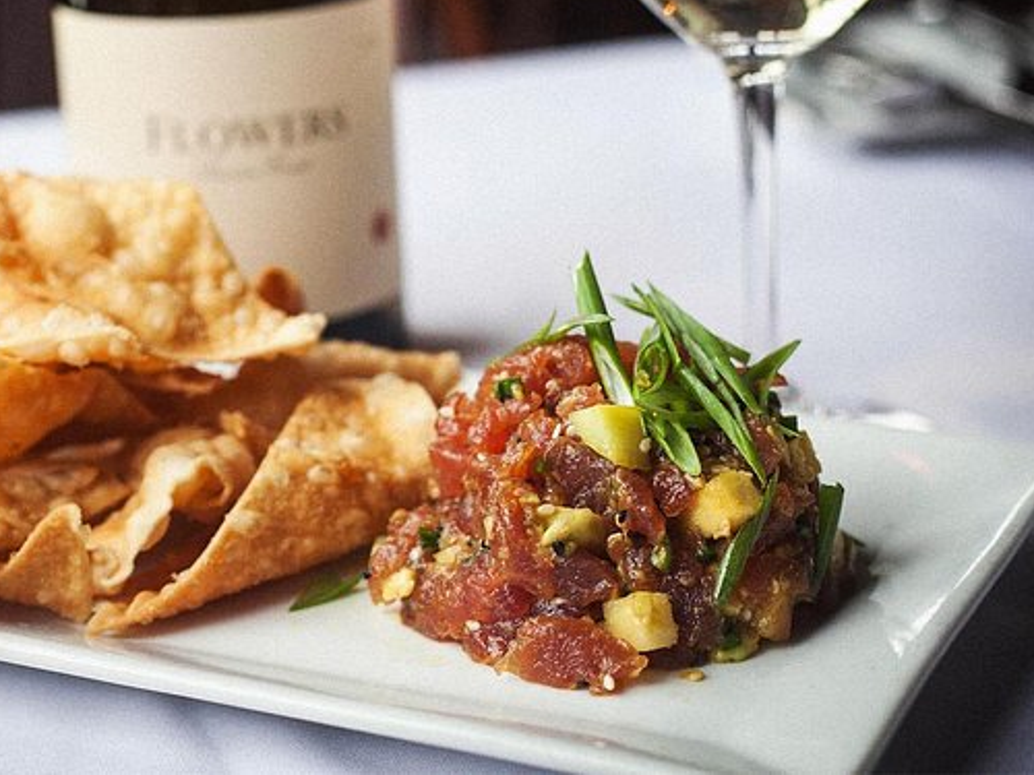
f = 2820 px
Work out how far the fried wonton chip at x=116, y=259 is from the camera's viewpoint. (Unit: inches) A rough figure will do. roughly 25 in
So how far away from us is the wine glass stem at x=759, y=199 in this picture in inches? A rough figure will do. roughly 26 in
how far the stack of fried chips at x=83, y=416 from the green onion garnish at x=600, y=333
(Unit: inches) A rough figure will do. roughly 5 in
Between the wine glass stem at x=759, y=199 and the fried wonton chip at x=116, y=259, what's the distance in inches? A rough figure will do. roughly 6 in
